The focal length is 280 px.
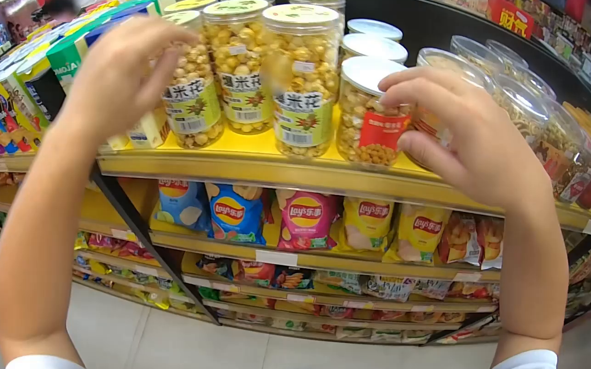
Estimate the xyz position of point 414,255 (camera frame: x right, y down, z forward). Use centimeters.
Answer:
(26.7, 14.6, 56.8)

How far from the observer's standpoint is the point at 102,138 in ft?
0.624

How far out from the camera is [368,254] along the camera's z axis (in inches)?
24.12

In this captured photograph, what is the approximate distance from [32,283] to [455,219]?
0.777 meters

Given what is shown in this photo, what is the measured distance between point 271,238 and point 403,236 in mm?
305

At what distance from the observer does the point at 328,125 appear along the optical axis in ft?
1.259

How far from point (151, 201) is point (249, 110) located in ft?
1.664

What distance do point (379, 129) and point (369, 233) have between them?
29.3 cm

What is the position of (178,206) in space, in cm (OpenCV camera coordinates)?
(-25.8, 4.6, 58.9)

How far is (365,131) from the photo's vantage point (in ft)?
1.157

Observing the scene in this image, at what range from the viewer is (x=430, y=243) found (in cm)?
55.7

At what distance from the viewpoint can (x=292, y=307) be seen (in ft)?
3.446

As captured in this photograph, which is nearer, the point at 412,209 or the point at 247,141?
the point at 247,141

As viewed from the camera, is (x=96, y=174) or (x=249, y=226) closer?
(x=96, y=174)

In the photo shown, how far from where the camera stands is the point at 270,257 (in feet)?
2.041

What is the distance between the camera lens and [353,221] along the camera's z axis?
57.5 cm

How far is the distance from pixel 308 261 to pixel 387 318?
2.004 ft

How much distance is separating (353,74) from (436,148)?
15.7 cm

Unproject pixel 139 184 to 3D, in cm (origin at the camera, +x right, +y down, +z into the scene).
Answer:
(-41.2, -0.6, 66.9)

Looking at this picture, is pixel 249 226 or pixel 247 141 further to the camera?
pixel 249 226

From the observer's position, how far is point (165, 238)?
2.116ft
